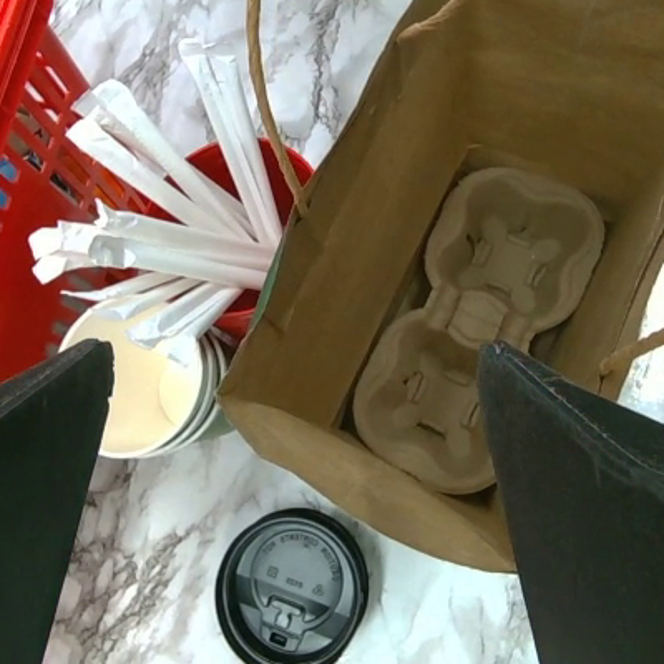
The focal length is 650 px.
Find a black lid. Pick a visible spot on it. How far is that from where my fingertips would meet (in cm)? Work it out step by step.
Where the fingertips would meet: pixel (291, 357), depth ≈ 14.9 cm
Black lid: pixel (291, 583), depth ≈ 40.6 cm
Ahead = object depth - fingertip depth = 40.6 - 14.9 = 25.7 cm
Right of the fingertips ≈ -1.2 cm
Down from the fingertips ≈ 17.5 cm
Distance = √(ahead² + right² + down²) = √(25.7² + (-1.2)² + 17.5²) = 31.1 cm
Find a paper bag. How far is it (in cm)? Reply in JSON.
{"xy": [590, 47], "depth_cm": 29.1}
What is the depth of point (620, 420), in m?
0.095
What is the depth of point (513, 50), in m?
0.321
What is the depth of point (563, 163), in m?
0.404
